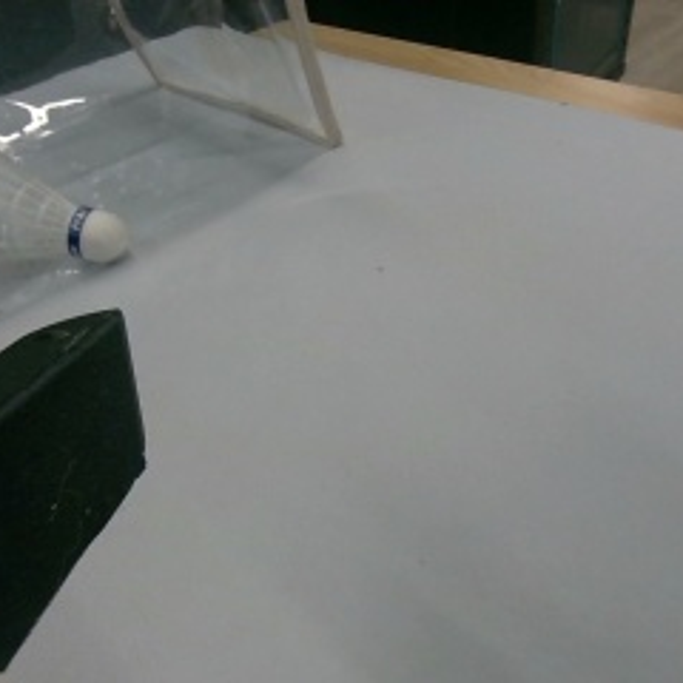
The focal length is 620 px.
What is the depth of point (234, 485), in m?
0.209
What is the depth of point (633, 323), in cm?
25.1
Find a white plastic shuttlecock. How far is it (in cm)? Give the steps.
Pixel: (18, 223)
Opposite edges: (2, 259), (42, 187)
Size in pixels = √((42 − 2)² + (259 − 187)²) = 82 px
Physical size ≈ 4.0 cm
Depth = focal length × physical size / size in pixels = 620 × 4.0 / 82 = 30.2 cm
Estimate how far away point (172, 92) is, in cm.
47.4
